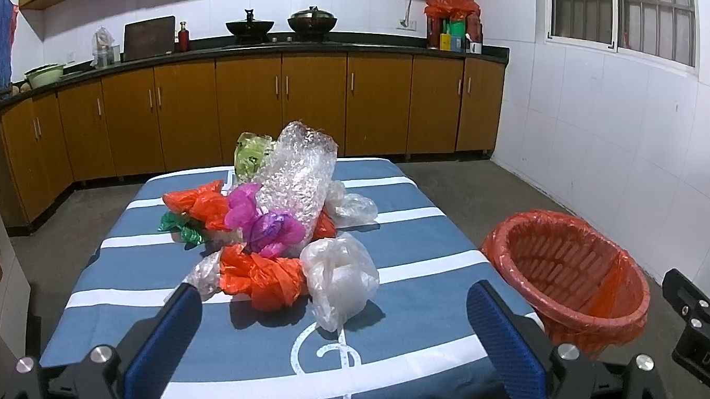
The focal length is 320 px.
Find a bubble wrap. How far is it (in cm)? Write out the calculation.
Location: (296, 174)
Edges: (255, 173), (324, 199)
Size in pixels = √((324 - 255)² + (199 - 173)²) = 74 px
Real size ≈ 10.1 cm
Distance from the camera = focal length × real size / size in pixels = 320 × 10.1 / 74 = 43.7 cm
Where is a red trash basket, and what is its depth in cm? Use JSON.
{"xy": [588, 293], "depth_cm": 42.9}
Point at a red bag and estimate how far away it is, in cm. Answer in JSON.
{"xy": [273, 284], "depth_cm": 28.0}
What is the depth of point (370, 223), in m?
0.47
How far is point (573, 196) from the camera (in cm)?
146.6
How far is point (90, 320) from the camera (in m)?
0.26
